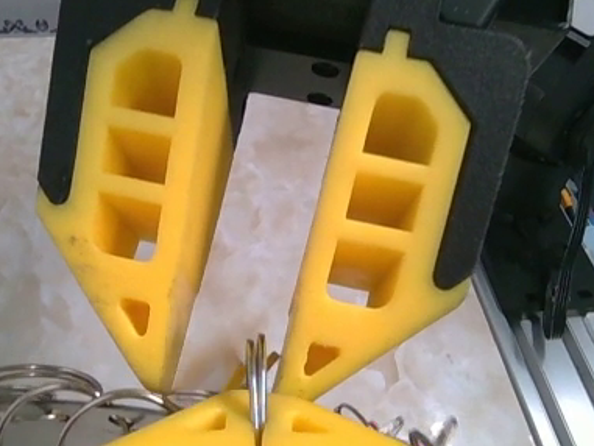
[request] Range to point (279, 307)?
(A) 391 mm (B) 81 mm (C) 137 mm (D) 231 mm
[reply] (A) 391 mm
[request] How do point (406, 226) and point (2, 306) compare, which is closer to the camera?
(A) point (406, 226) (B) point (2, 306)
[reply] (A) point (406, 226)
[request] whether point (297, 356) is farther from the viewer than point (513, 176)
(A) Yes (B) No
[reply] (B) No
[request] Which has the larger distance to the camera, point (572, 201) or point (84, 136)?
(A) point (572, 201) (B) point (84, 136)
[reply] (A) point (572, 201)
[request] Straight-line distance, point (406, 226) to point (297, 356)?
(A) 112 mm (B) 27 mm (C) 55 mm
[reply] (B) 27 mm
